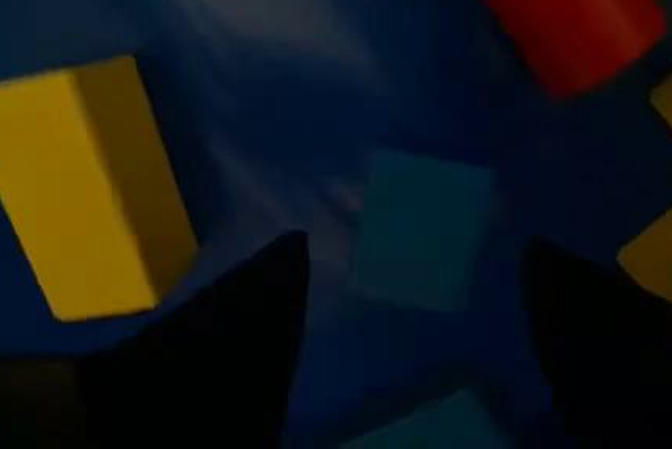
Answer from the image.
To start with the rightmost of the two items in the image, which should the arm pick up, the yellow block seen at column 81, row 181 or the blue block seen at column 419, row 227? the blue block
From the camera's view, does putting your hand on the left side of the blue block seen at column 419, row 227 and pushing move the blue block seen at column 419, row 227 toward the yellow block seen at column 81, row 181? no
